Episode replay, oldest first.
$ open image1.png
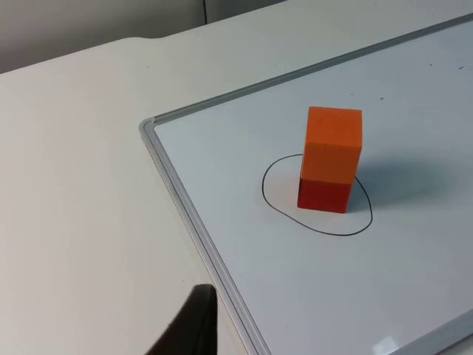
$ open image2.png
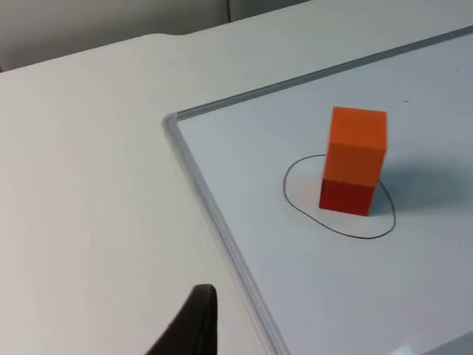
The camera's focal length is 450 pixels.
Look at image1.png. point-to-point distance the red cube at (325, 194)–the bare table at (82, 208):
0.26 m
